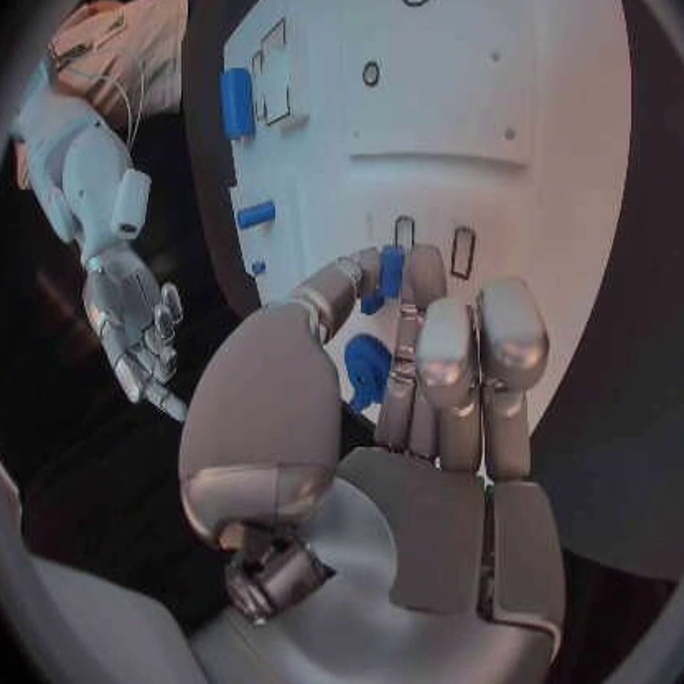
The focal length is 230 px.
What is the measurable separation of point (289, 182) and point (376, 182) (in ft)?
0.302

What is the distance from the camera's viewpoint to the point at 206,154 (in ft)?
0.958

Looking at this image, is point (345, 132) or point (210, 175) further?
point (210, 175)

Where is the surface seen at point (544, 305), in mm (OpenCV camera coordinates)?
(106, -14, 86)

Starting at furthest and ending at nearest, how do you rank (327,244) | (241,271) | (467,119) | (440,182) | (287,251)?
(241,271)
(287,251)
(327,244)
(440,182)
(467,119)

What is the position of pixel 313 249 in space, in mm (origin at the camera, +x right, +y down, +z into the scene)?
(-25, -63, 187)

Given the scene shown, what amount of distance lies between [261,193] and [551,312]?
258 mm

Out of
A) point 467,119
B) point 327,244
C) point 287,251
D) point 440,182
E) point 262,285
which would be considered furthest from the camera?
point 262,285

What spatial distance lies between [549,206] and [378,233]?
0.101 m

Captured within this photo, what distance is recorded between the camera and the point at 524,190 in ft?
0.235

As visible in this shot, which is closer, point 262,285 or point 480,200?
point 480,200

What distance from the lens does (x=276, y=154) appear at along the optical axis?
174 millimetres

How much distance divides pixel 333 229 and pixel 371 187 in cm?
4.4

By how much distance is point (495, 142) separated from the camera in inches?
2.77

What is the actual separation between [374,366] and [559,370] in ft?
0.437

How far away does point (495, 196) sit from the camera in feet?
0.271

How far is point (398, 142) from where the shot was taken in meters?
0.102

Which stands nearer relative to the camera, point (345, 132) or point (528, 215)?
point (528, 215)

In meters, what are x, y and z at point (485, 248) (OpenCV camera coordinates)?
(0.074, -0.038, 0.096)

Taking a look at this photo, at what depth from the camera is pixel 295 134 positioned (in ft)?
0.496

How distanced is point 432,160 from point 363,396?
0.155m

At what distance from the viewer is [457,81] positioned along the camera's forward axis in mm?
68

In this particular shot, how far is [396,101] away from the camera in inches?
3.61
